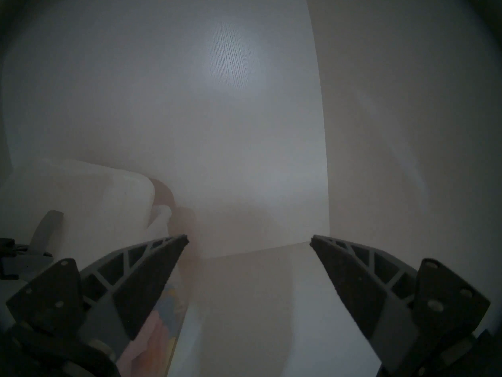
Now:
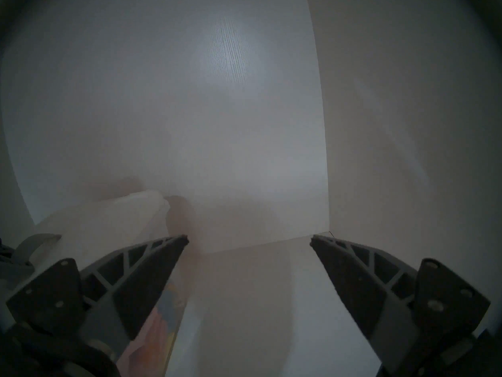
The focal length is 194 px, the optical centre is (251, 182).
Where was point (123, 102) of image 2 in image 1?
[125, 107]
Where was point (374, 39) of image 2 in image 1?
[375, 46]
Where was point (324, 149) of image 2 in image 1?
[324, 154]
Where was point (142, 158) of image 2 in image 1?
[143, 162]
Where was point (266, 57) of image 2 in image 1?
[267, 63]
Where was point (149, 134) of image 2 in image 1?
[150, 139]
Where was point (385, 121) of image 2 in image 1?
[386, 128]
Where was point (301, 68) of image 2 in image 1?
[301, 74]
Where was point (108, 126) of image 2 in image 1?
[109, 130]
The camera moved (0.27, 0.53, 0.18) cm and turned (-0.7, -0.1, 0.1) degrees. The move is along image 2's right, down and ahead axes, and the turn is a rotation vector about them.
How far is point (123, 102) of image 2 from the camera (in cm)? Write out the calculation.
Match in image 1: (125, 107)
Lens distortion: too large to triangulate
Depth by eye ≈ 41.8 cm
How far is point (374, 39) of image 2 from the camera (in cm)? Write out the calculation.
Match in image 1: (375, 46)
Lens distortion: too large to triangulate
Depth by eye ≈ 21.9 cm
